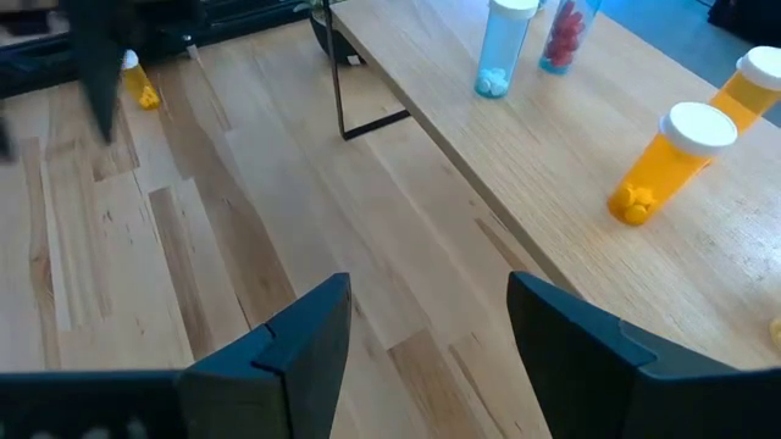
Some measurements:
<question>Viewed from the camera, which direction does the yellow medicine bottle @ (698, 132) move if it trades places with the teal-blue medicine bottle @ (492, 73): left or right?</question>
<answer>Left</answer>
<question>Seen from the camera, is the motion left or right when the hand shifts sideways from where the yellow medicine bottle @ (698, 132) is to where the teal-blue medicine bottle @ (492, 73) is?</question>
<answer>Left</answer>
